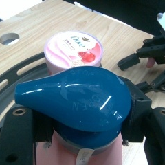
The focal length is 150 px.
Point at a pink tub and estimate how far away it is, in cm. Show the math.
Location: (73, 51)
Edges: (45, 55), (101, 45)
Size in pixels = √((101 − 45)² + (55 − 45)²) = 57 px
True size ≈ 9.5 cm
Distance = focal length × true size / size in pixels = 150 × 9.5 / 57 = 25.0 cm
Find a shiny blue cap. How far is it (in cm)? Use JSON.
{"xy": [76, 99], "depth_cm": 6.8}
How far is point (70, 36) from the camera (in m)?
0.261
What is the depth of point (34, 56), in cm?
28.0
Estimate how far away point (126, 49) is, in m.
0.356
